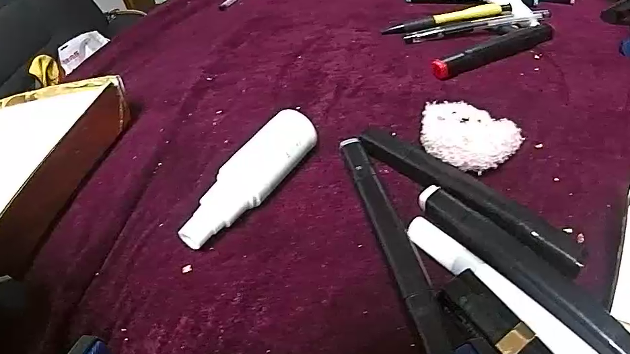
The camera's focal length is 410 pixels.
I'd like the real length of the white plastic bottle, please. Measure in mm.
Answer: Maybe 101 millimeters.
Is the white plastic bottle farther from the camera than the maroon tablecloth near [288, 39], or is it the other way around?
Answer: The maroon tablecloth is further.
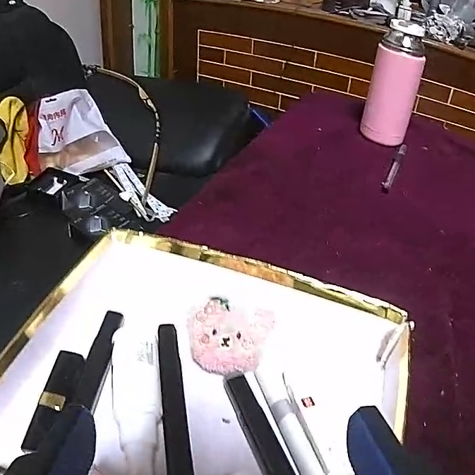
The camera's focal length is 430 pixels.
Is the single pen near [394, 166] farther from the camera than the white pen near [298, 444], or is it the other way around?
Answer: The single pen is further.
